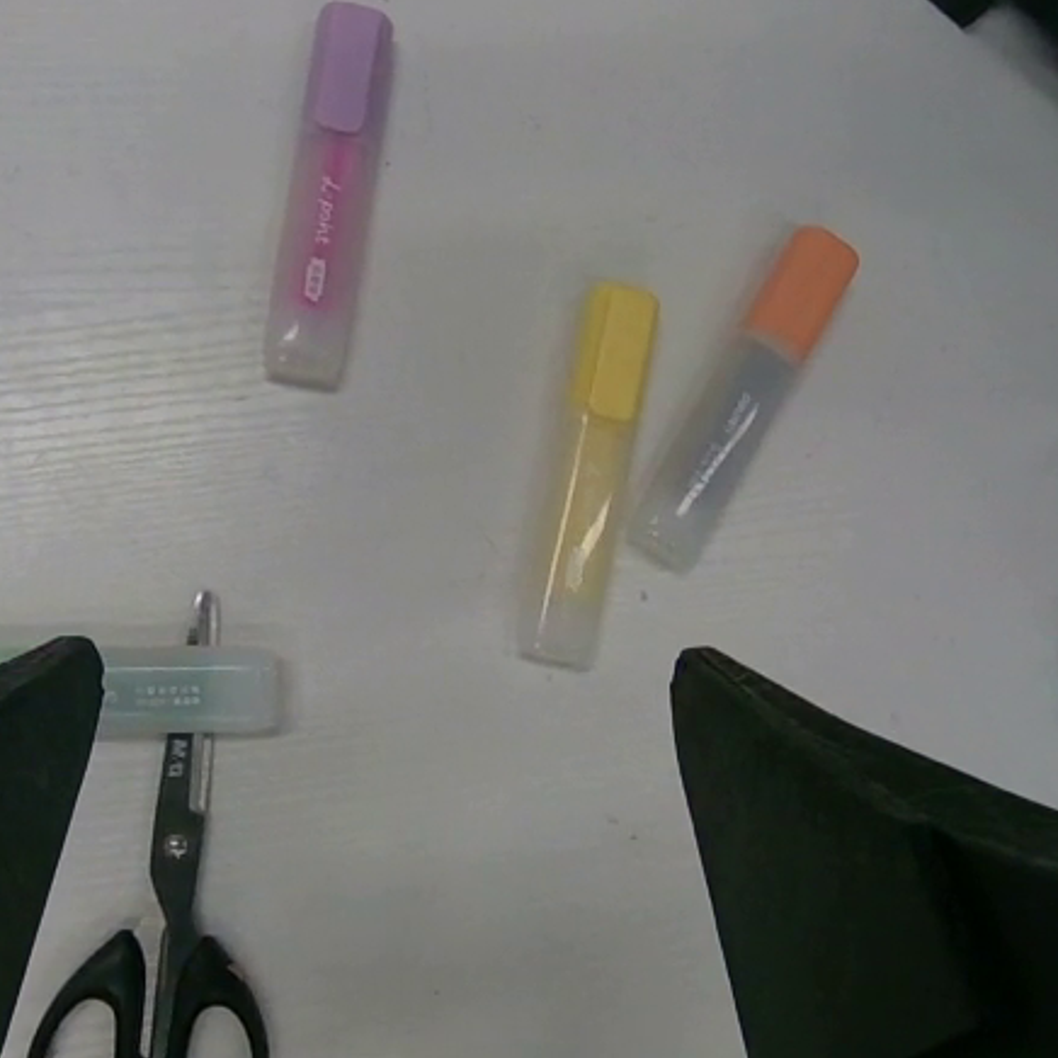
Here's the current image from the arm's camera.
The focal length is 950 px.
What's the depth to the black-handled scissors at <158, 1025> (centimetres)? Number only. 25.6
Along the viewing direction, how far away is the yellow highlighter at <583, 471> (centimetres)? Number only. 28.3
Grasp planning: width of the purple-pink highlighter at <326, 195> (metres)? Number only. 0.026
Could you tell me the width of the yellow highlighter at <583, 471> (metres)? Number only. 0.022
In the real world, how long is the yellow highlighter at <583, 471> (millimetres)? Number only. 117
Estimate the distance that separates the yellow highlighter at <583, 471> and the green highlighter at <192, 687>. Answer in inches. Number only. 5.1
